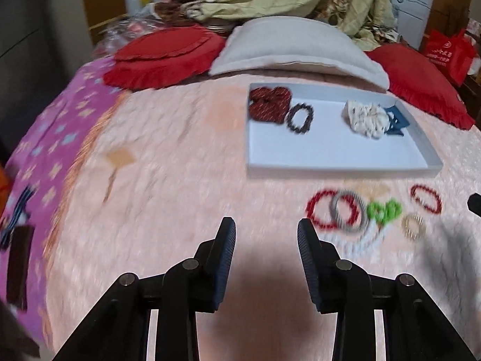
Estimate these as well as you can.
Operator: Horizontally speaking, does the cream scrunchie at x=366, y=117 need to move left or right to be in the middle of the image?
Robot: left
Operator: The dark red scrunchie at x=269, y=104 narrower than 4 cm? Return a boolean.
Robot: false
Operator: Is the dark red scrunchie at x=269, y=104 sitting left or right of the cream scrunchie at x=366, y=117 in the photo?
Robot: left
